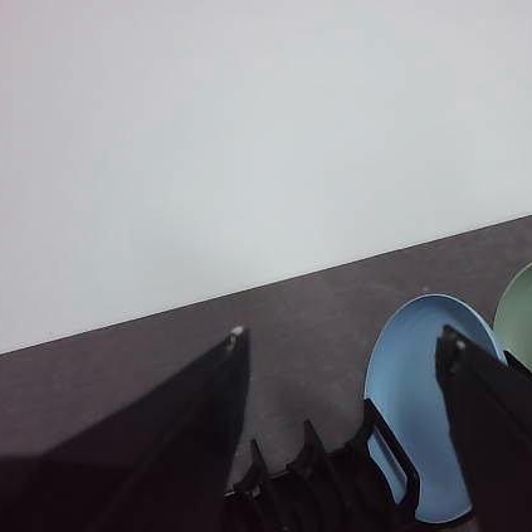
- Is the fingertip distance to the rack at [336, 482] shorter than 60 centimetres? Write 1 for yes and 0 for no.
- 1
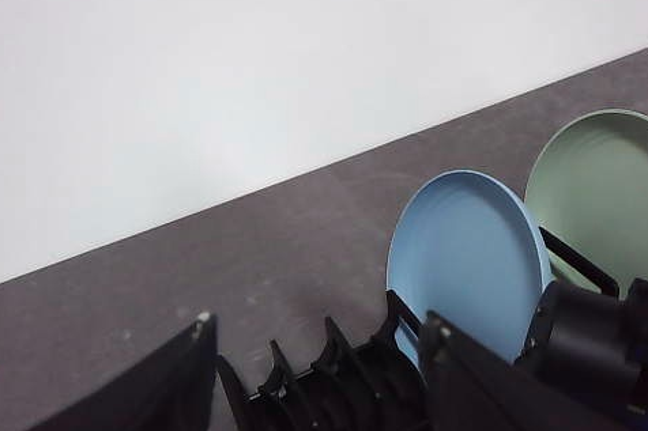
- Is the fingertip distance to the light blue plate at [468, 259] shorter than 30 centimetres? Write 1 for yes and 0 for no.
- 0
